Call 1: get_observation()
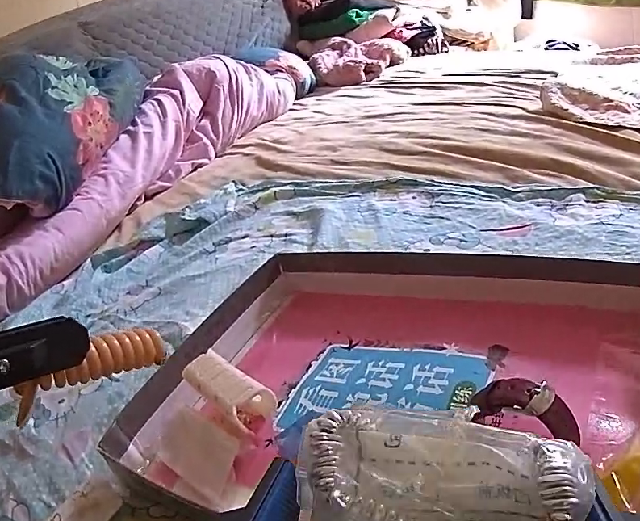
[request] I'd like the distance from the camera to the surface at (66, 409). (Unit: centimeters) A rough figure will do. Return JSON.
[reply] {"estimate_cm": 38}
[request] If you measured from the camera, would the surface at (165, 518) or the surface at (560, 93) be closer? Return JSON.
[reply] {"estimate": "surface at (165, 518)"}
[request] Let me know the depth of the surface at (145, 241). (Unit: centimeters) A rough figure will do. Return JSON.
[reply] {"estimate_cm": 70}
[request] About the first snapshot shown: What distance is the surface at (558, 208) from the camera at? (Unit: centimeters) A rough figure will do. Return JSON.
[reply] {"estimate_cm": 45}
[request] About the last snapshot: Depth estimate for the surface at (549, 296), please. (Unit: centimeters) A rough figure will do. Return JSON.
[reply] {"estimate_cm": 32}
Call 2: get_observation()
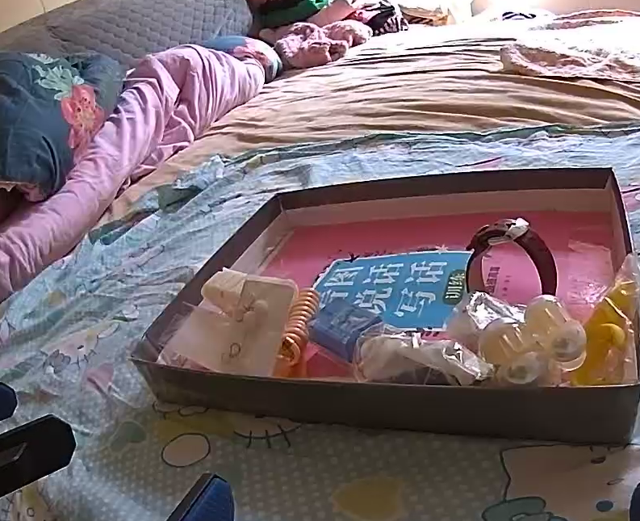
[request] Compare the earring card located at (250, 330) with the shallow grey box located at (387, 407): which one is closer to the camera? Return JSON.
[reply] {"estimate": "shallow grey box"}
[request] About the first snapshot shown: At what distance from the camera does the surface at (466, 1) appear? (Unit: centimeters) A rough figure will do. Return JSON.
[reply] {"estimate_cm": 220}
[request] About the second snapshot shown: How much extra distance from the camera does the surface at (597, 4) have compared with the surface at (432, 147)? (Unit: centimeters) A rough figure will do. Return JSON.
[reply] {"estimate_cm": 160}
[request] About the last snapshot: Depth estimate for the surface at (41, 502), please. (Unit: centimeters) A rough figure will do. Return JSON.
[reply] {"estimate_cm": 28}
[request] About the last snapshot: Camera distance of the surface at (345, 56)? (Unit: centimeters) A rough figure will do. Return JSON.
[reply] {"estimate_cm": 160}
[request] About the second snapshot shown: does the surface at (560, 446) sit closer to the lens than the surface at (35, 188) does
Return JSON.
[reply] {"estimate": true}
